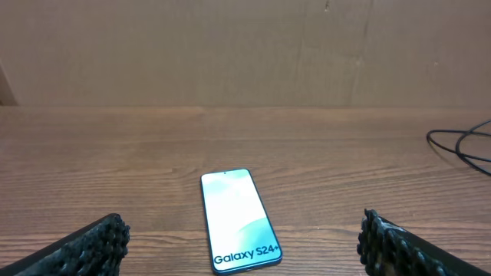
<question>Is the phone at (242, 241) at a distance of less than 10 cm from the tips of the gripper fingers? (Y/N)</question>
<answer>N</answer>
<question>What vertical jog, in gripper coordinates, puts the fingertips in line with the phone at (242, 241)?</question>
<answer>down by 15.2 cm</answer>
